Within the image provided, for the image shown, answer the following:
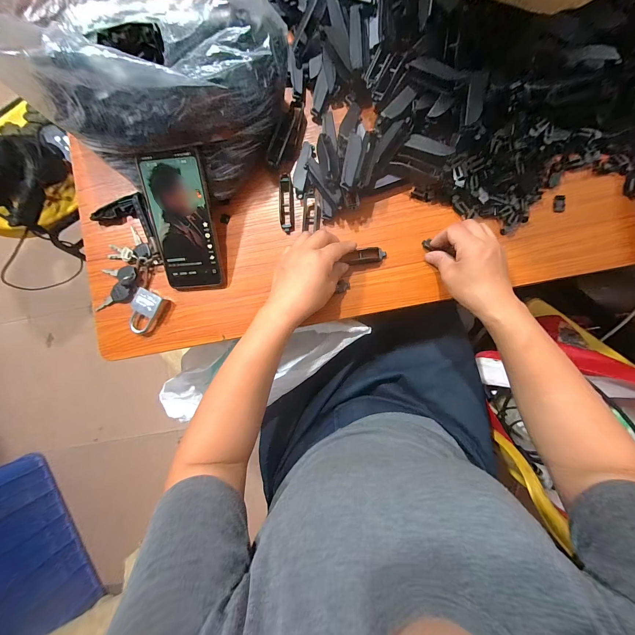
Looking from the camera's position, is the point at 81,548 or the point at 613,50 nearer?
the point at 613,50

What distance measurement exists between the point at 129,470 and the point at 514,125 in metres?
1.52

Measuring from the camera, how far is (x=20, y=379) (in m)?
1.08

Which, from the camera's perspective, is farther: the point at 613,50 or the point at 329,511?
the point at 613,50

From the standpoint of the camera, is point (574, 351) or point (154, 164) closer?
point (154, 164)

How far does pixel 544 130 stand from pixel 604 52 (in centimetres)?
8.8

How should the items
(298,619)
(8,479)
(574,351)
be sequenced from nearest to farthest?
(298,619), (574,351), (8,479)

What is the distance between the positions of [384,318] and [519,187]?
270 millimetres

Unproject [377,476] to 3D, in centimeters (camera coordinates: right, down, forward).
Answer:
(4.9, 13.0, 23.1)

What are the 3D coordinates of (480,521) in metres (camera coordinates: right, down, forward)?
(0.115, 0.144, 0.199)

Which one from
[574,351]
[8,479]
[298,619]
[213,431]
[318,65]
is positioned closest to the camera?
[298,619]

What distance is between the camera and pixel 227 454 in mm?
292

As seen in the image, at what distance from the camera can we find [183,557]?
0.21m

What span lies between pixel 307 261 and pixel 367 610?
0.928 feet

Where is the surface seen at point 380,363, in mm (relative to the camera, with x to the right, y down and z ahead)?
(101, 74, 455)

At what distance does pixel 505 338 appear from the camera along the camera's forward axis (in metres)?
0.30

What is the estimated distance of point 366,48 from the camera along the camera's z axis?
1.146ft

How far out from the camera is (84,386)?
3.534ft

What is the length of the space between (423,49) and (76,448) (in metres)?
1.46

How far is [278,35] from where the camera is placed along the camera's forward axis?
314mm

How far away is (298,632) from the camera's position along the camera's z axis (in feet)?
0.52

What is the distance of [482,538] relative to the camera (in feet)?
0.62

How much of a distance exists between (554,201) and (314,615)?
49.0 centimetres
